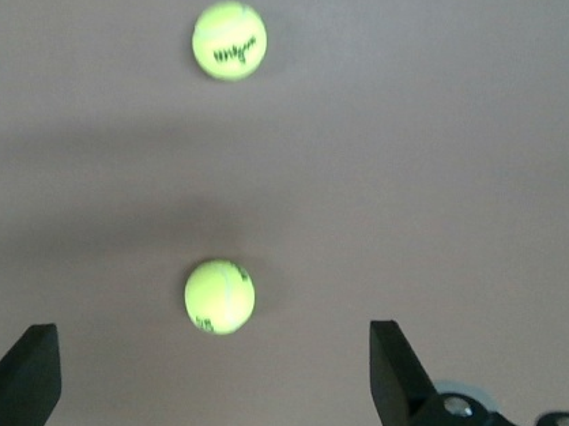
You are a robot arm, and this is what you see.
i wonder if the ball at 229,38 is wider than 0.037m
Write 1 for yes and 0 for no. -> 1
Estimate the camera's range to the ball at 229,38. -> about 0.455m
